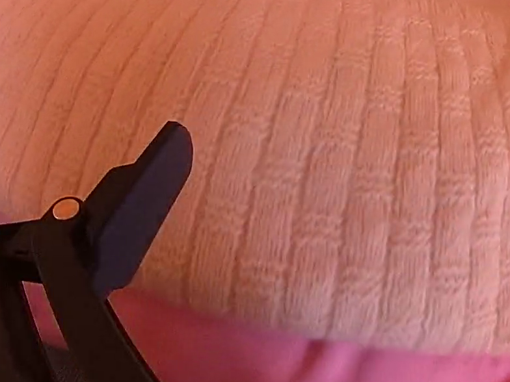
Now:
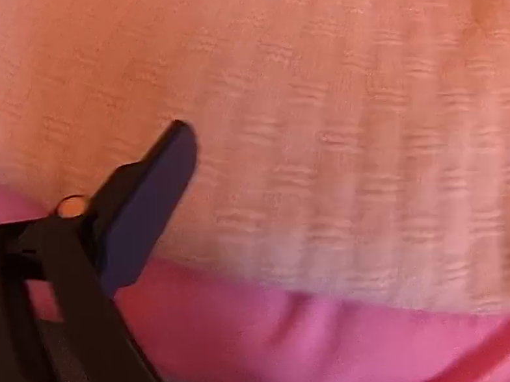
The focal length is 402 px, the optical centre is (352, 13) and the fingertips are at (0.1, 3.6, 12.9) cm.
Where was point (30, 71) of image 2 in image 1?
[34, 89]
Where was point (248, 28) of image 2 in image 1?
[267, 49]
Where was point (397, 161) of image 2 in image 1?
[428, 208]
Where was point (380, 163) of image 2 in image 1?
[411, 210]
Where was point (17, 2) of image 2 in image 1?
[21, 17]
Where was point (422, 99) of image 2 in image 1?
[456, 140]
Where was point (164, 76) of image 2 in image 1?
[177, 99]
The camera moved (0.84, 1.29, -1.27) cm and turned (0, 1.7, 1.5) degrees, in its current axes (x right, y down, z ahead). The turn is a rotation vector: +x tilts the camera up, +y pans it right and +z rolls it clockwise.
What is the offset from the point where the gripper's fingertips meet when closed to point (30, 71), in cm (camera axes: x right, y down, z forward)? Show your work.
Match in image 1: (34, 89)
Lens distortion: too large to triangulate
Depth ≈ 14.5 cm
Right of the camera ≈ -15.4 cm
Down from the camera ≈ 2.7 cm
From the fingertips = (right, down, depth) − fingertips = (-15.4, 2.7, 14.5) − (0.1, 3.6, 12.9) = (-15.5, -0.9, 1.6) cm
Between the fingers? no
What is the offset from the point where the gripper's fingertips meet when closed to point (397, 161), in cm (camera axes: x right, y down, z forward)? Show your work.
Match in image 1: (428, 208)
Lens distortion: too large to triangulate
Depth ≈ 14.2 cm
Right of the camera ≈ 1.6 cm
Down from the camera ≈ 5.5 cm
From the fingertips = (right, down, depth) − fingertips = (1.6, 5.5, 14.2) − (0.1, 3.6, 12.9) = (1.5, 1.9, 1.3) cm
Between the fingers? no
